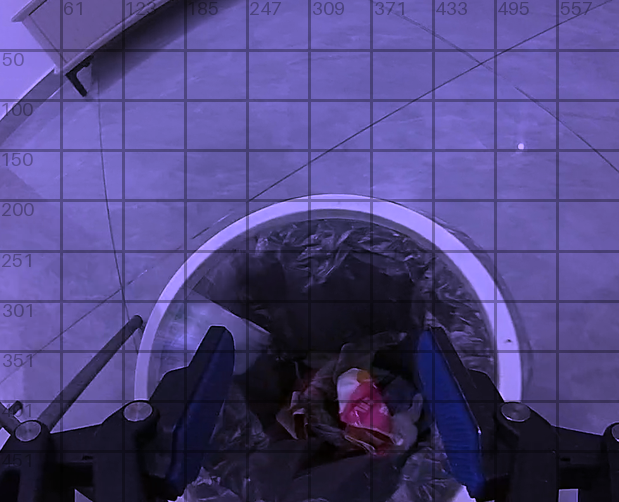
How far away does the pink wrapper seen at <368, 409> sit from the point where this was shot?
28.1 centimetres or so.

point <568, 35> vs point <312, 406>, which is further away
Point <568, 35>.

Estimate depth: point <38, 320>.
I'd say 70.0 centimetres.

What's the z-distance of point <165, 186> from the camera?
I'd say 74.3 centimetres.

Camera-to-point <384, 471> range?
Depth: 20.9 centimetres.

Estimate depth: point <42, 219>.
It's roughly 86.1 centimetres from the lens.

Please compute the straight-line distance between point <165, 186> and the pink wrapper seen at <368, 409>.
Close to 62.2 centimetres.

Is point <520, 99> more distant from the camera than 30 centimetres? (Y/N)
Y

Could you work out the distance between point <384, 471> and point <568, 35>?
Best guess: 90.0 centimetres.

